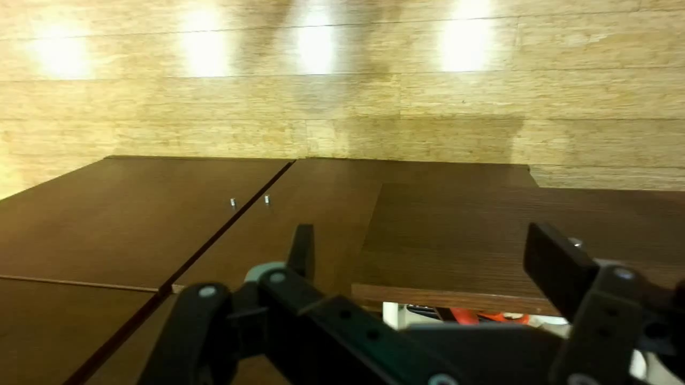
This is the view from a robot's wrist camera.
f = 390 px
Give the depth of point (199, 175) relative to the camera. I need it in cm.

Depth: 120.6 cm.

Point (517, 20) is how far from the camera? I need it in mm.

The depth is 1057 mm.

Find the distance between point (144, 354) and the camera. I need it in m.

Depth: 0.538 m.

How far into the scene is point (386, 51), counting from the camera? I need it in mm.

Somewhere near 1148 mm.

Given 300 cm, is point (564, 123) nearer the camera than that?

yes

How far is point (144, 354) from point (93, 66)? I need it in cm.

Somewhere around 118.7 cm.

